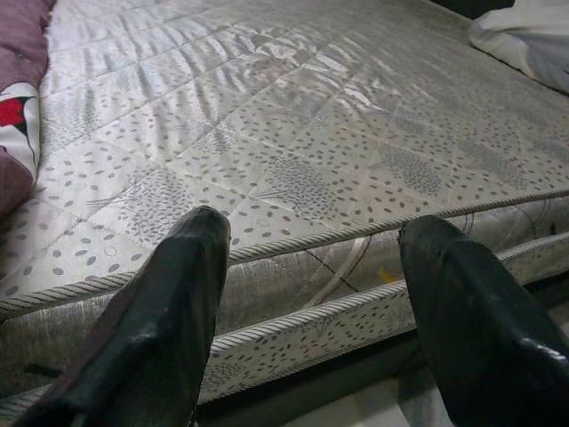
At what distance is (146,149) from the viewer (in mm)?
390

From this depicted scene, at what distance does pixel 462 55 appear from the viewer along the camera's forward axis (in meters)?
0.925

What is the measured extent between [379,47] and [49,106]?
691 millimetres

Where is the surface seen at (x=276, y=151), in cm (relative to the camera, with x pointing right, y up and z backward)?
(-1.1, 6.9, -42.8)

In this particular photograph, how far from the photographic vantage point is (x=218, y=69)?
1.891ft

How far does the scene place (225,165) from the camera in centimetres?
39.1

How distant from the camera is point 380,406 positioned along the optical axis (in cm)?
65.2

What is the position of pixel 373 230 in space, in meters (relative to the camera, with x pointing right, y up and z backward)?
(0.087, -0.021, -0.353)

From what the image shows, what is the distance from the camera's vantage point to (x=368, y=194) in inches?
15.70

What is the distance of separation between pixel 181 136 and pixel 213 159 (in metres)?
0.056

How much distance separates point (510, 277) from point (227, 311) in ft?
0.860

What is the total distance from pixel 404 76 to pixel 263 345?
0.596 meters

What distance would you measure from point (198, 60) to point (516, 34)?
2.668 feet

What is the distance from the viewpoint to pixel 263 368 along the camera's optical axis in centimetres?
38.3

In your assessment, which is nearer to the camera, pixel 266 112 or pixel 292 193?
pixel 292 193

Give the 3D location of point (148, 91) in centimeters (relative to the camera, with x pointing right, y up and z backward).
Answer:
(-18.5, 16.0, -48.6)

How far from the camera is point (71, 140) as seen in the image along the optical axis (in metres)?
0.378

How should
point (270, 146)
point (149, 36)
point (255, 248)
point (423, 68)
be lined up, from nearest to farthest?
point (255, 248), point (270, 146), point (149, 36), point (423, 68)

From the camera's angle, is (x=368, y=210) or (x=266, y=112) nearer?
(x=368, y=210)

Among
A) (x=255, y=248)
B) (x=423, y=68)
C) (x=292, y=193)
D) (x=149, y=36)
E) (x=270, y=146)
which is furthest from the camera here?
(x=423, y=68)

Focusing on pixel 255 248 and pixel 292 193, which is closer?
pixel 255 248

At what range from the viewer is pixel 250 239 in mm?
318

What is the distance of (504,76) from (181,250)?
101.3 cm
